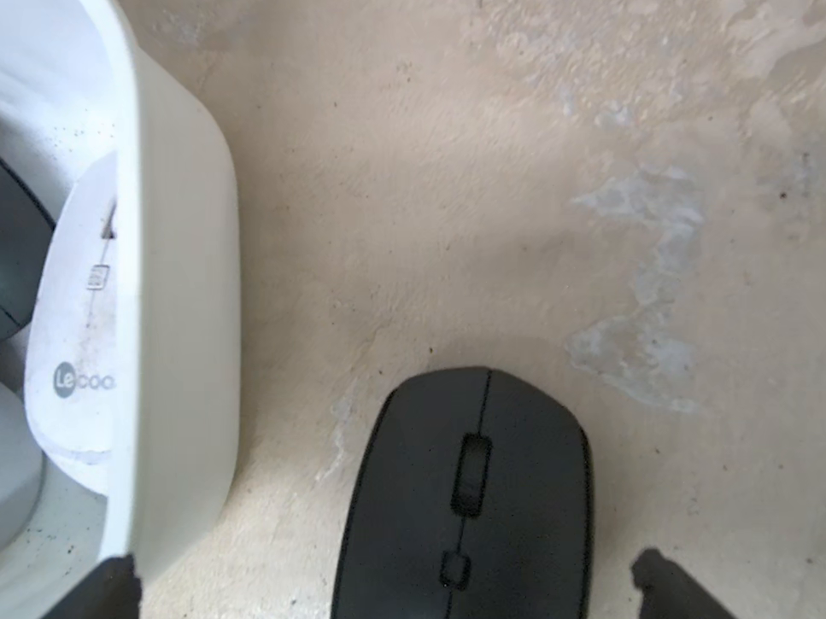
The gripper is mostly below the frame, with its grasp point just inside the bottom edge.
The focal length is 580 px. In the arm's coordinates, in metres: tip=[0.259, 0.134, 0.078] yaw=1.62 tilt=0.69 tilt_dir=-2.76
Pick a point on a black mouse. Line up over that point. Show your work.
Black mouse: pixel (464, 559)
Going straight down, the gripper lands at: (436, 536)
Error right in the image ~ 0.007 m
Error up in the image ~ -0.004 m
Image right, in the arm's axes = (cos(yaw), sin(yaw)) = (cos(1.62), sin(1.62)) = (-0.049, 0.999)
Image up, in the arm's axes = (-sin(yaw), cos(yaw)) = (-0.999, -0.049)
Move = error right * image right + error up * image up = 0.007 * (-0.049, 0.999) + (-0.004) * (-0.999, -0.049) = (0.004, 0.007) m
New position = tip + move = (0.259, 0.134) + (0.004, 0.007) = (0.263, 0.141) m
Distance to move = sqrt(0.004**2 + 0.007**2) = 0.008 m
Lined up before moving (within 0.02 m)? 0.008 < 0.02, so yes
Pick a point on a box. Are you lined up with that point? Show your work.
Box: pixel (178, 258)
Going straight down, the gripper lands at: (436, 536)
Error right in the image ~ -0.055 m
Error up in the image ~ 0.059 m
Image right, in the arm's axes = (cos(yaw), sin(yaw)) = (cos(1.62), sin(1.62)) = (-0.049, 0.999)
Image up, in the arm's axes = (-sin(yaw), cos(yaw)) = (-0.999, -0.049)
Move = error right * image right + error up * image up = -0.055 * (-0.049, 0.999) + 0.059 * (-0.999, -0.049) = (-0.056, -0.058) m
New position = tip + move = (0.259, 0.134) + (-0.056, -0.058) = (0.203, 0.076) m
Distance to move = sqrt((-0.056)**2 + (-0.058)**2) = 0.081 m
Lined up (within 0.02 m)? 0.081 >= 0.02, so no
